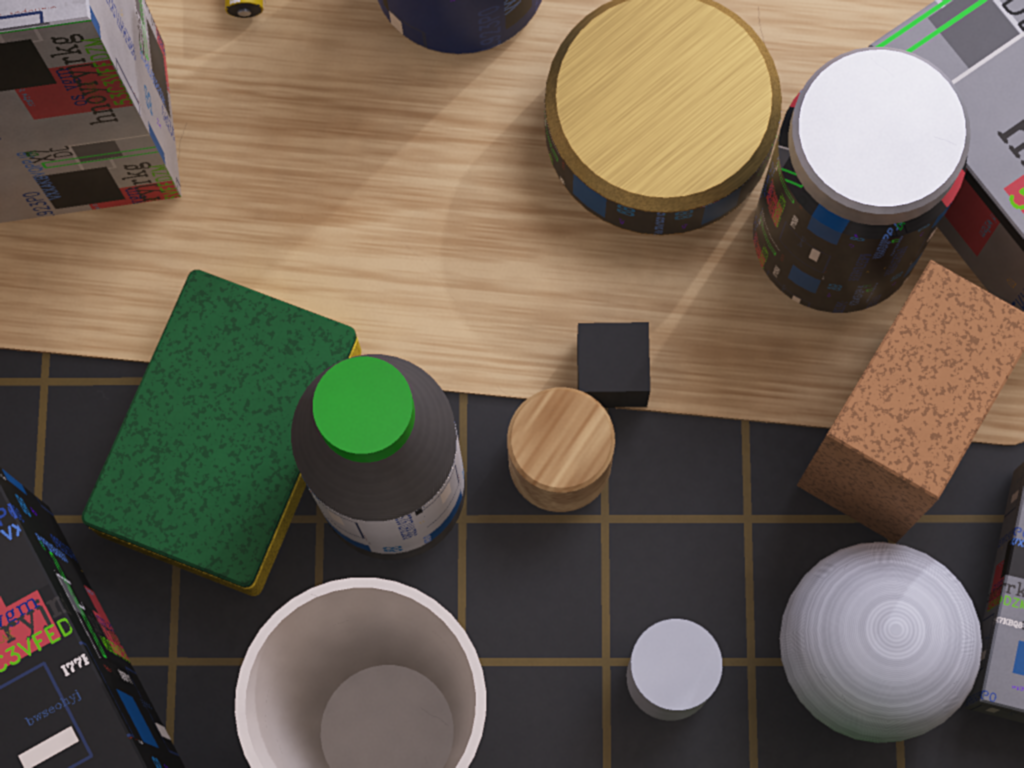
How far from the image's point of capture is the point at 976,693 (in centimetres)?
72.3

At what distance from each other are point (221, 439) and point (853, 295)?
0.227 meters

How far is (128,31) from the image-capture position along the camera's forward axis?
706 mm

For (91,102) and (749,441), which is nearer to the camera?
(91,102)

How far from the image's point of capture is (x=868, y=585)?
687mm

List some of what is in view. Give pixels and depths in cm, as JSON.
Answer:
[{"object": "ball", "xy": [880, 642], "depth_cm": 67.9}, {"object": "jar", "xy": [860, 178], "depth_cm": 66.5}]

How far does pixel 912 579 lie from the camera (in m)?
0.688

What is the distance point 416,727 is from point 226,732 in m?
0.067

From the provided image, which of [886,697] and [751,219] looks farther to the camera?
[751,219]

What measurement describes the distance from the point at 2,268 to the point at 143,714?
18.2 cm

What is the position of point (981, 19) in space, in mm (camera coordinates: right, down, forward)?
(162, -126, 731)

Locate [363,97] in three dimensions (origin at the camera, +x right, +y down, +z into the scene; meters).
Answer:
(-0.056, -0.108, 0.794)

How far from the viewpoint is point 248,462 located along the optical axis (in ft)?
2.407

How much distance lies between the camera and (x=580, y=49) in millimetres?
760

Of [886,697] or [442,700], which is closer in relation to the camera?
[886,697]

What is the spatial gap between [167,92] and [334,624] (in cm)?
22.9

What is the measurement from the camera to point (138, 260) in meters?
0.780

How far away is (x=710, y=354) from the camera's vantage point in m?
0.768
